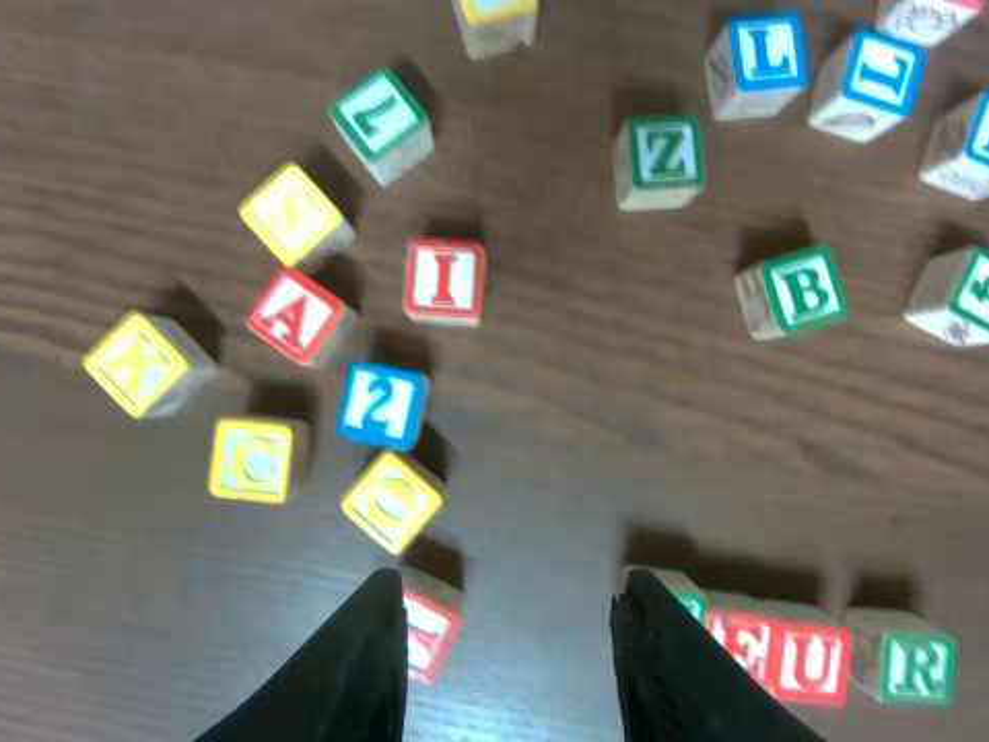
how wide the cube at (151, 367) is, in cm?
About 4.0 cm
